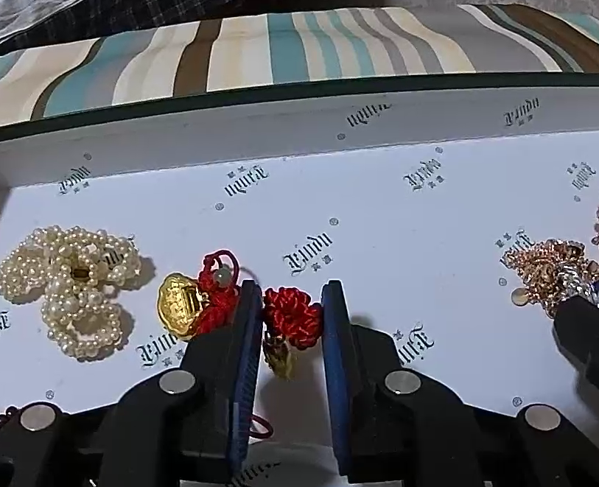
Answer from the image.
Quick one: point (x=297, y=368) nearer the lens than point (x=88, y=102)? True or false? true
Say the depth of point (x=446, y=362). 0.135 meters
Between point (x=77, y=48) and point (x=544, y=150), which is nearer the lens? point (x=544, y=150)
